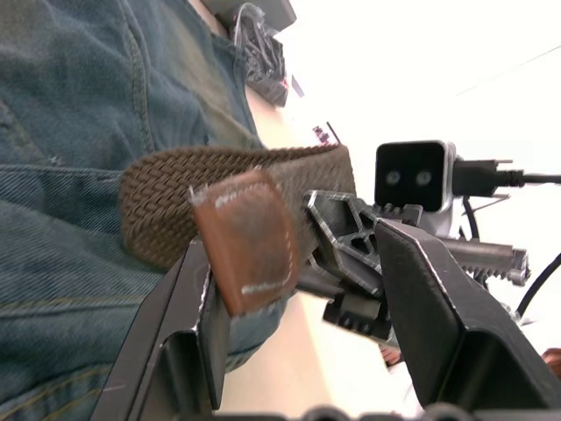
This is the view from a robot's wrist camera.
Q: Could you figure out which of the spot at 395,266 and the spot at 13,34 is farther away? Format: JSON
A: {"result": "spot at 13,34"}
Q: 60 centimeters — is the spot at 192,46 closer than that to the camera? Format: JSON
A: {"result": true}
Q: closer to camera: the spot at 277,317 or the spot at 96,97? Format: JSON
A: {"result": "spot at 96,97"}
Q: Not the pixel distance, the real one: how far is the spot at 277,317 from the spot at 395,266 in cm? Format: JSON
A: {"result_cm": 22.5}
